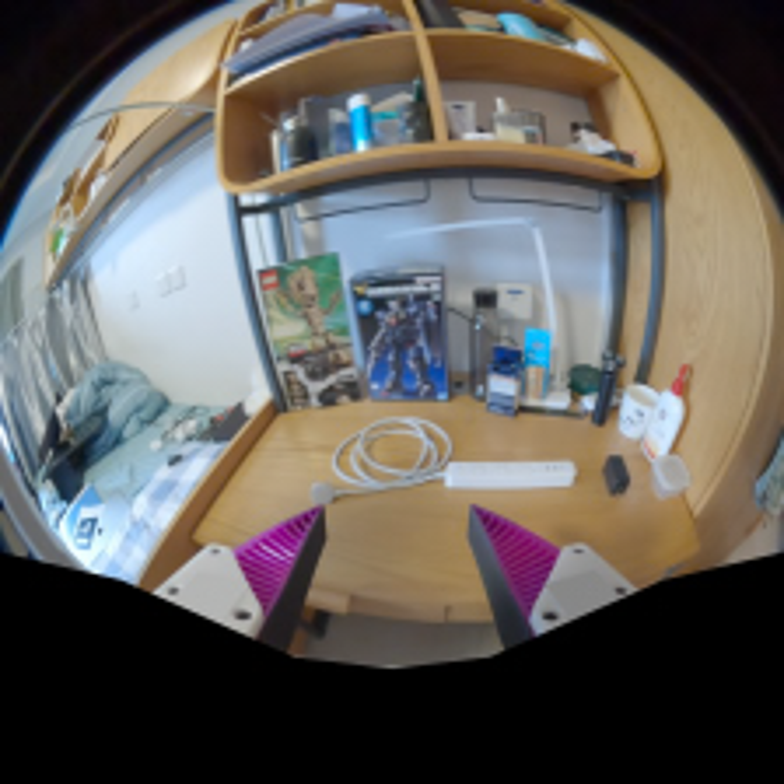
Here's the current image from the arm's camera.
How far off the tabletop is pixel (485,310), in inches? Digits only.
8.4

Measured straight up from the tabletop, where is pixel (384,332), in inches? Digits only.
7.1

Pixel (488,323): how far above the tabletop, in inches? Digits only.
7.3

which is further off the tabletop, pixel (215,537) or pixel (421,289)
pixel (421,289)

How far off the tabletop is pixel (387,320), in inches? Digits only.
8.2

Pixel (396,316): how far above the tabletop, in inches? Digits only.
8.4

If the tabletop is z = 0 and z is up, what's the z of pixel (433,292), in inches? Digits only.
10.3

